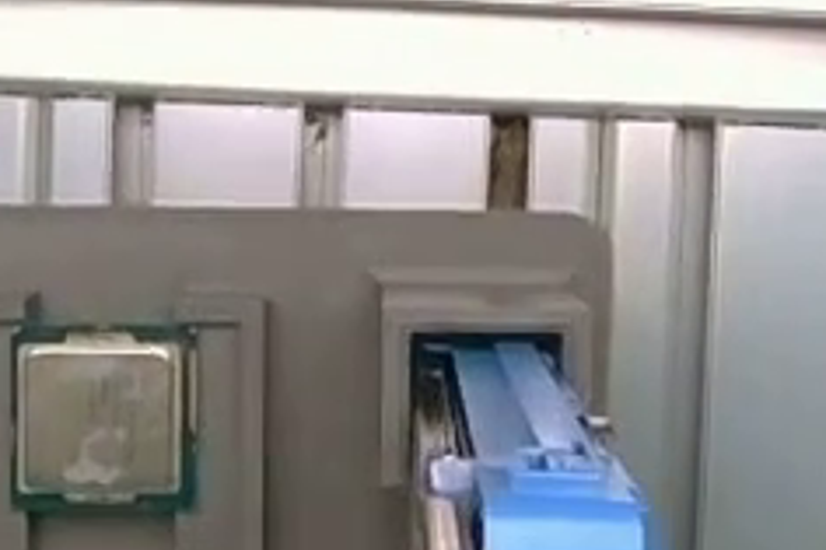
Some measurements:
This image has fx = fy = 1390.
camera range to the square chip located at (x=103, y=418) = 272 mm.
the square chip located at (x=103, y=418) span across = 34 mm.
